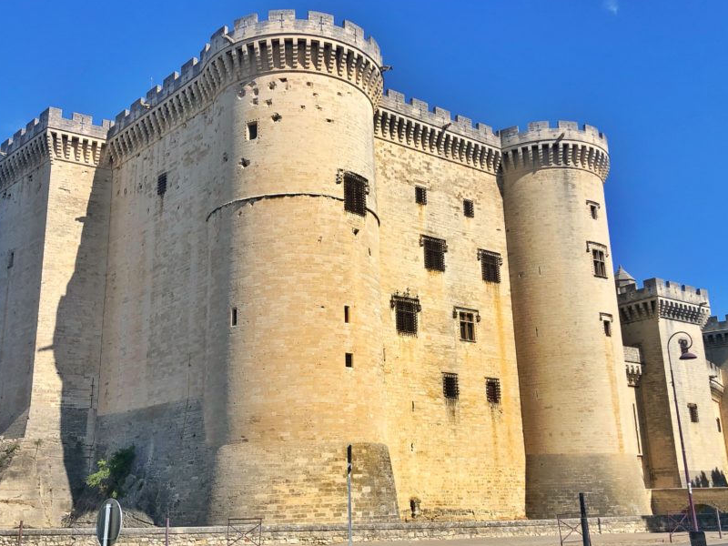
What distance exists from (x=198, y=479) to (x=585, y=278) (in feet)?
66.9

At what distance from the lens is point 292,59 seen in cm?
2821

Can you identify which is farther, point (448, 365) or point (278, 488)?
point (448, 365)

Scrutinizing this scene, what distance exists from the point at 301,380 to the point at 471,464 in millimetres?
10570

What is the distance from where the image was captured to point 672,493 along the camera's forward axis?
3665cm

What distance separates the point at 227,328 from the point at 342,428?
535cm

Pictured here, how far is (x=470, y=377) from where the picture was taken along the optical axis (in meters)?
32.5

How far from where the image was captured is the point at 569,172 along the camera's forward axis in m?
36.7

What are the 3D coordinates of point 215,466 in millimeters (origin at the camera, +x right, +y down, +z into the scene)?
(-4957, 6439, 24124)

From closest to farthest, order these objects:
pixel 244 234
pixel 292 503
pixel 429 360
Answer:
pixel 292 503 < pixel 244 234 < pixel 429 360

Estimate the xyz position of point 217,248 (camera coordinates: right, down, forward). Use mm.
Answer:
(-5485, -901, 27490)

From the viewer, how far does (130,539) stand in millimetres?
21209

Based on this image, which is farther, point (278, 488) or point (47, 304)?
point (47, 304)

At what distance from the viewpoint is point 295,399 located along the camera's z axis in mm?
23997

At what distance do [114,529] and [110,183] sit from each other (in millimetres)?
28289

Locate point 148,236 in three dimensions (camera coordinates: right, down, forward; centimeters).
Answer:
(-971, -166, 3303)

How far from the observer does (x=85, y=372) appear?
108ft

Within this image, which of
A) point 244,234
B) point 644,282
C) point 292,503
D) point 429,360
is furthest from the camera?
point 644,282

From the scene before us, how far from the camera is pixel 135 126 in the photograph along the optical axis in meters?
34.9

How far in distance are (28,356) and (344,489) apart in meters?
17.3

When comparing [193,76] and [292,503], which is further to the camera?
[193,76]

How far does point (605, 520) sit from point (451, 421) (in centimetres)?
713

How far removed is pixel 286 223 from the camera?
26.3 meters
